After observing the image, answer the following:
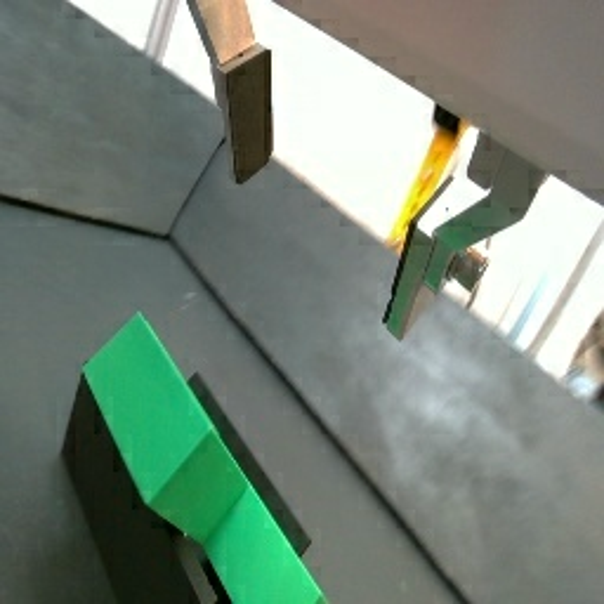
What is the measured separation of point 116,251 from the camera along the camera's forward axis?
0.43 metres

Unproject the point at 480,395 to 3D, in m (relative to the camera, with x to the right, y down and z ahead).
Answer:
(0.188, 0.069, 0.373)

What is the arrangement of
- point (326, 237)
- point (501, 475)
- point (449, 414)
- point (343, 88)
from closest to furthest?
point (501, 475), point (449, 414), point (326, 237), point (343, 88)

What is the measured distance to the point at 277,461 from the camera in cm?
31.0

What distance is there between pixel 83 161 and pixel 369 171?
0.47 metres

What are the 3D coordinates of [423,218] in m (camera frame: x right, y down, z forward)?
(0.036, -0.018, 0.102)

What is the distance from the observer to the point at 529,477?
0.33 m

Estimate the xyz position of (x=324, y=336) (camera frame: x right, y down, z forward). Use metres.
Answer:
(0.034, 0.027, 0.428)

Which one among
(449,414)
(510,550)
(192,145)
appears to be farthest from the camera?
(192,145)

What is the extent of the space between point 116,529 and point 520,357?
1.271 ft

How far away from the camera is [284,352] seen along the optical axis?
1.398 feet

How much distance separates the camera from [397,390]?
0.39 meters

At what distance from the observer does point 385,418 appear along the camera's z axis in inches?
14.70

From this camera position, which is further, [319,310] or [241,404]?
[319,310]

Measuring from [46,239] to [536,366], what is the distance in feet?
1.68

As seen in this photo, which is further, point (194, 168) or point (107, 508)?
point (194, 168)

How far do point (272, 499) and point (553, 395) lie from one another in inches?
12.06

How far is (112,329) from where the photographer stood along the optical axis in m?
0.32

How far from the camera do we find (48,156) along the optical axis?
411mm

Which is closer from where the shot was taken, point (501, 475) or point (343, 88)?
point (501, 475)

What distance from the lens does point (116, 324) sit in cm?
33.0

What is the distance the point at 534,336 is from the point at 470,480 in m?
0.18

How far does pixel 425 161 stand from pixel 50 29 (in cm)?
48.4
